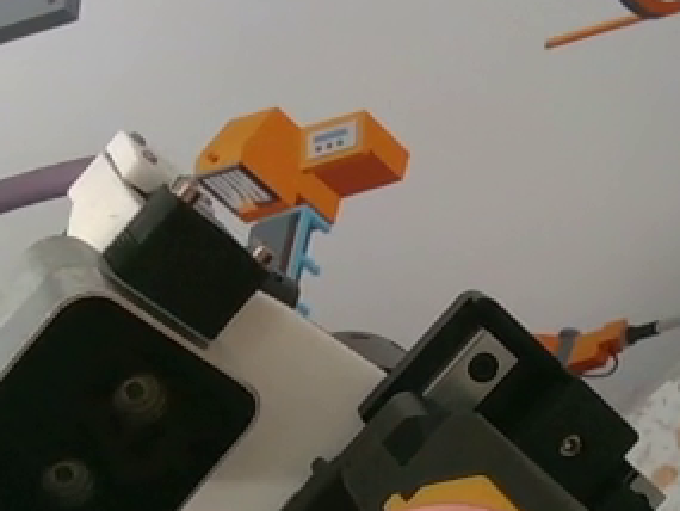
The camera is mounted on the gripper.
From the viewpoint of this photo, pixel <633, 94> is 0.683 m away.
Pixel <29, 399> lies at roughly 0.143 m from the camera.
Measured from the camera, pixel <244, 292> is 0.162 m away.
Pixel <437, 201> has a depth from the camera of 0.697 m.
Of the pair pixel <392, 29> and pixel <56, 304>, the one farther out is pixel <392, 29>.
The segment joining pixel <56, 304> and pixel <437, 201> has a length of 0.570 m.
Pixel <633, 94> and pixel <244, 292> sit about 0.581 m from each other.
